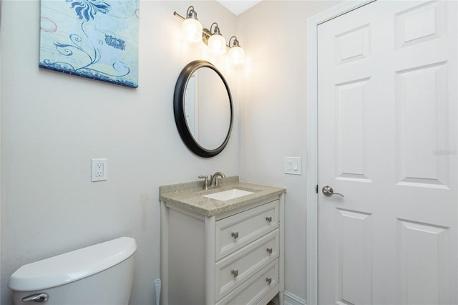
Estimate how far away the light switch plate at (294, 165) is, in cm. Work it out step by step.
Edge pixels: (293, 156), (293, 174)
True size ≈ 13.4 cm
Size in pixels = 174 − 156 = 18 px
Focal length ≈ 210 px
Depth = focal length × true size ÷ size in pixels = 210 × 13.4 ÷ 18 = 156.3 cm
